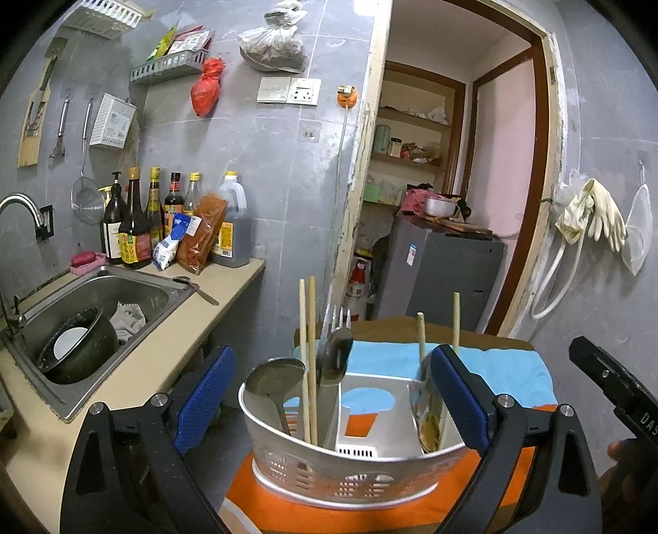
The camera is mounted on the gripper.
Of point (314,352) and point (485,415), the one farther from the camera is point (314,352).
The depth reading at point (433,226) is 1.184 metres.
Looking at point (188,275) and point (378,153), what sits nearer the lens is point (188,275).
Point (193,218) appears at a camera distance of 0.590 metres.
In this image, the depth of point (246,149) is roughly 0.625 metres.
